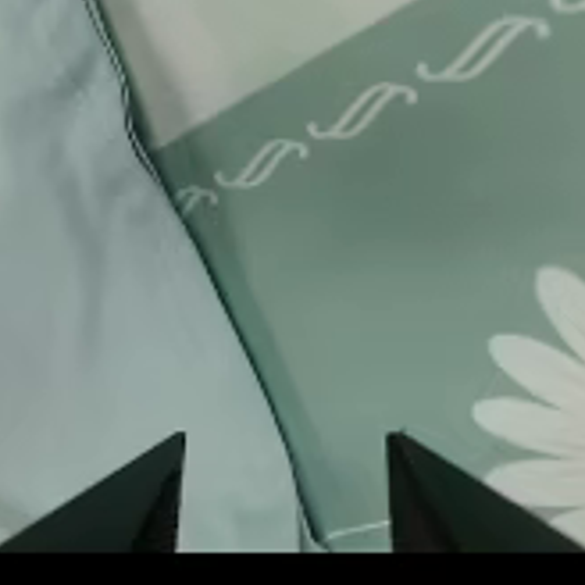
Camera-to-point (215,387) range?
approximately 281mm
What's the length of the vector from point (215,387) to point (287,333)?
approximately 38mm
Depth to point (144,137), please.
approximately 265mm
